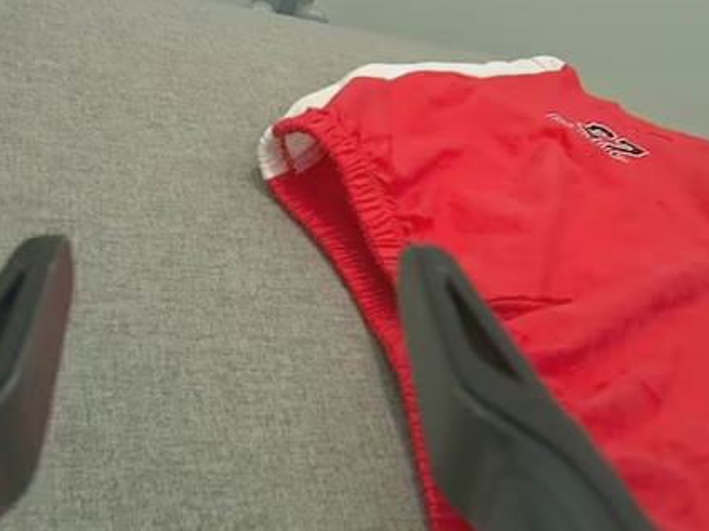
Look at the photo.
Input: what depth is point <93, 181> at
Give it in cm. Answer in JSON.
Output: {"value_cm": 27.2}
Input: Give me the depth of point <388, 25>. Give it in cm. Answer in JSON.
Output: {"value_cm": 84.8}
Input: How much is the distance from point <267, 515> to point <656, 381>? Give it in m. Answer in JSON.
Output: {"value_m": 0.155}
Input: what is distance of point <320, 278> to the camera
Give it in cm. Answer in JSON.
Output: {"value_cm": 28.6}
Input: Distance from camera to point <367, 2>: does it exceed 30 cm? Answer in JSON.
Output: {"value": true}
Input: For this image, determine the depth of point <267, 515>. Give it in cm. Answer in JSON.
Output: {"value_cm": 21.5}
